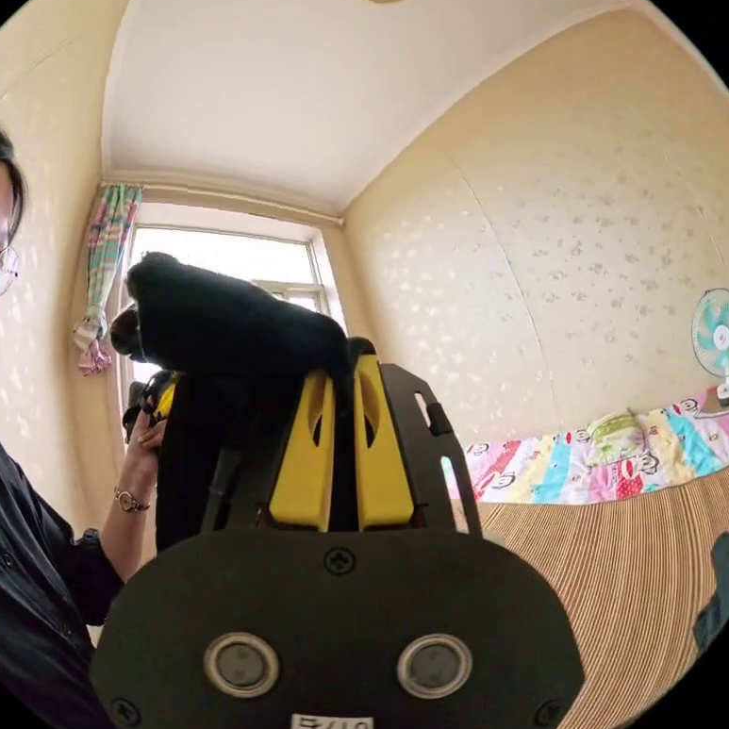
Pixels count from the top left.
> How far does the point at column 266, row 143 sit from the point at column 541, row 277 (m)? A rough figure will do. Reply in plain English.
Straight line: 2.3 m.
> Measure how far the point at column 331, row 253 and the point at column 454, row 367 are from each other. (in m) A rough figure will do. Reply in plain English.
They're about 1.6 m apart.
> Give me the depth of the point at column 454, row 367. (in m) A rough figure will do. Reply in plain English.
I'd say 1.9 m.
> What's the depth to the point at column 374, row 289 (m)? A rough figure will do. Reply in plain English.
Roughly 2.4 m from the viewpoint.
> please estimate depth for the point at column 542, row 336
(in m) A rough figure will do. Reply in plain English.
Somewhere near 1.4 m.
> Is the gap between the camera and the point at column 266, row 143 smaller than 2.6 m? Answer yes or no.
yes
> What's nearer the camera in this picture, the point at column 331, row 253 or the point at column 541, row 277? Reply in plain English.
The point at column 541, row 277 is nearer the lens.
